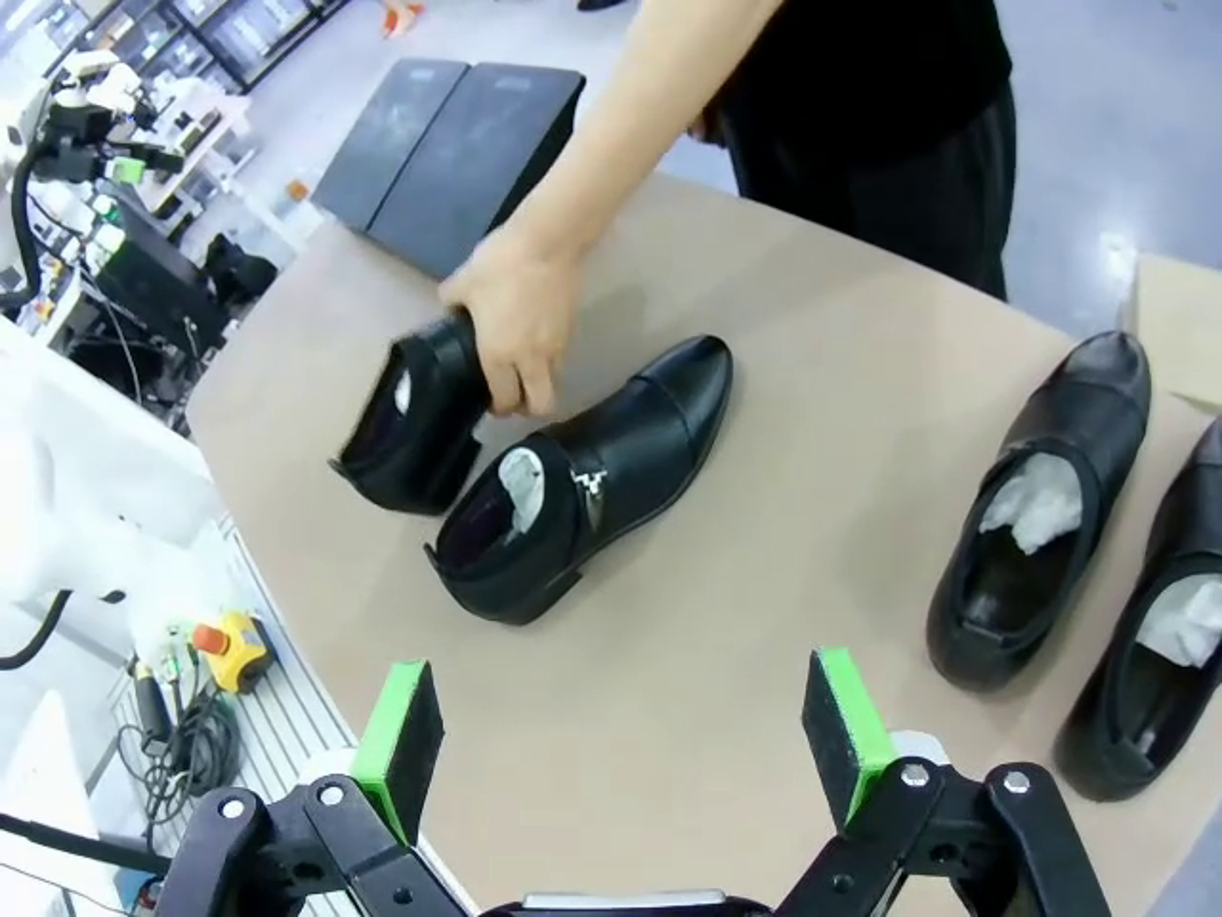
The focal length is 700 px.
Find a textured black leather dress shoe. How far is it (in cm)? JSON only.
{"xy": [409, 453], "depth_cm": 46.9}
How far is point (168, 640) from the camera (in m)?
0.806
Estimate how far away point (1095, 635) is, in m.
0.346
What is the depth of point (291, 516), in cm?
69.4
